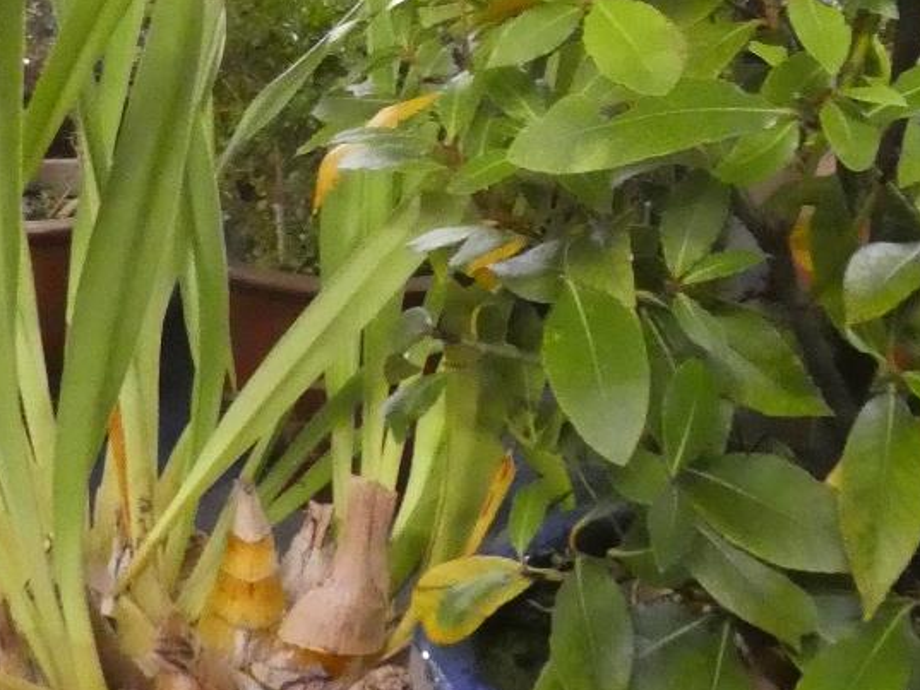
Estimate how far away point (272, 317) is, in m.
2.180
